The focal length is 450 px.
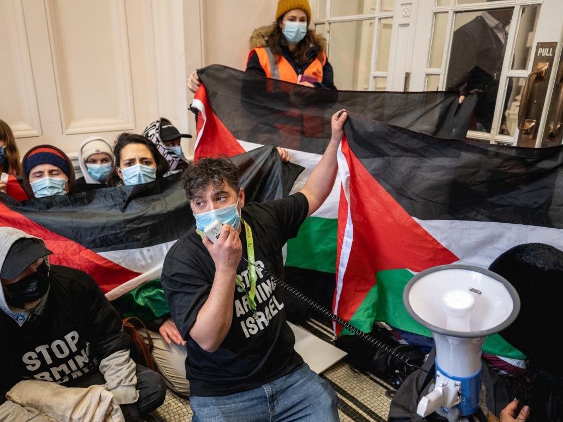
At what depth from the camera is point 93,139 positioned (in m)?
2.27

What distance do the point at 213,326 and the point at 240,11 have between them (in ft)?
8.19

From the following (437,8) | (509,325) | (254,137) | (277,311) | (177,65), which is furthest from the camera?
(177,65)

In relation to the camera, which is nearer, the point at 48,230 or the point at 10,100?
the point at 48,230

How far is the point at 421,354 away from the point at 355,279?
0.44 meters

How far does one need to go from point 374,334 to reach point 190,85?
1.48m

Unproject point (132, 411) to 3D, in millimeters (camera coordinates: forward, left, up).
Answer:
(1521, 513, -692)

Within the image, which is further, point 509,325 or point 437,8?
point 437,8

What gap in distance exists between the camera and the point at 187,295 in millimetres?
1248

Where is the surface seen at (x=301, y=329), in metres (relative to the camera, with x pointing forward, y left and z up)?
(2.27, -0.10, -0.60)

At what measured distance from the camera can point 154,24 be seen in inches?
117

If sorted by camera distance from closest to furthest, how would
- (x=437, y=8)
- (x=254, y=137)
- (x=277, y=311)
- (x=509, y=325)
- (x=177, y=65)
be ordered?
(x=509, y=325)
(x=277, y=311)
(x=254, y=137)
(x=437, y=8)
(x=177, y=65)

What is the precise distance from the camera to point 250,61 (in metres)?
2.51

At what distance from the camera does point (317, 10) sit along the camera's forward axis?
3111 mm

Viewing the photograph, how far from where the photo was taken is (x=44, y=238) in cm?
171

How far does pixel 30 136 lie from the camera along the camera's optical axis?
2.69 m

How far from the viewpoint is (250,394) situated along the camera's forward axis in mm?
1365

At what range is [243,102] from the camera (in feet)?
6.86

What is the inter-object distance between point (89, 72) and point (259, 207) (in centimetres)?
195

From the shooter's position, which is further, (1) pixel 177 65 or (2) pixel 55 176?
(1) pixel 177 65

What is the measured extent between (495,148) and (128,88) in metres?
2.40

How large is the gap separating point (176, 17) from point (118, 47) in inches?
17.2

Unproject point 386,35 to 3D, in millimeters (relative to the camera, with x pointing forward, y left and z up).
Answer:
(2748, -638, 1064)
